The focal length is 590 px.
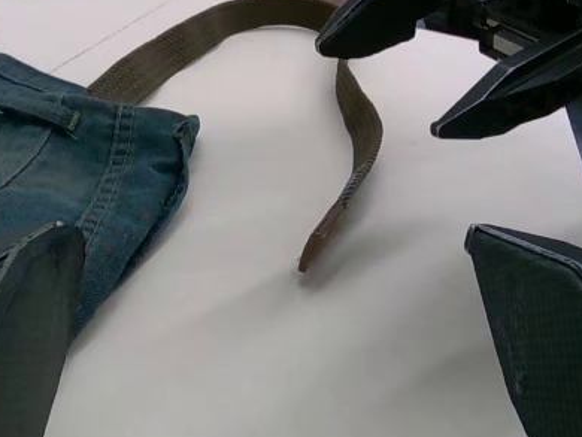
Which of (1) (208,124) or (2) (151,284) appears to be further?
(1) (208,124)

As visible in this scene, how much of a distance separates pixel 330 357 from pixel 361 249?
0.267 feet

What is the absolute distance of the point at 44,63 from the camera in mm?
463

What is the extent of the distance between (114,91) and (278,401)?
10.70 inches

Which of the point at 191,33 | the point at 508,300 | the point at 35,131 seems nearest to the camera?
the point at 508,300

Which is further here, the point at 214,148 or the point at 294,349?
the point at 214,148

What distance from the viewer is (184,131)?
36.0 cm

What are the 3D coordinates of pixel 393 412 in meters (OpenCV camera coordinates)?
(0.039, 0.075, 0.233)

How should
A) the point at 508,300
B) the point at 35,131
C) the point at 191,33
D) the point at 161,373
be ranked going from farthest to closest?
1. the point at 191,33
2. the point at 35,131
3. the point at 161,373
4. the point at 508,300

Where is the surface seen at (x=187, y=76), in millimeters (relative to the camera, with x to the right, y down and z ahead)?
(-85, -115, 475)

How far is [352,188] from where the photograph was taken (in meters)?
0.34

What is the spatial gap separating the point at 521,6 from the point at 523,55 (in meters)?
0.05

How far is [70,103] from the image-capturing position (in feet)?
1.17

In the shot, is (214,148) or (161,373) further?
(214,148)

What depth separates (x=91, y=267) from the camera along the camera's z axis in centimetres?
25.3

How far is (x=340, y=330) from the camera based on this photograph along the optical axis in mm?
266

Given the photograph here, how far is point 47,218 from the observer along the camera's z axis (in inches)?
11.07

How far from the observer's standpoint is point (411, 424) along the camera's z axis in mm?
230

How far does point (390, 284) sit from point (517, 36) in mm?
126

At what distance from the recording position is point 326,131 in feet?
1.40

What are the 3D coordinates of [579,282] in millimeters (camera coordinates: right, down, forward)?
(36, 8, 76)

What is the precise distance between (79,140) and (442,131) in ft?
0.72
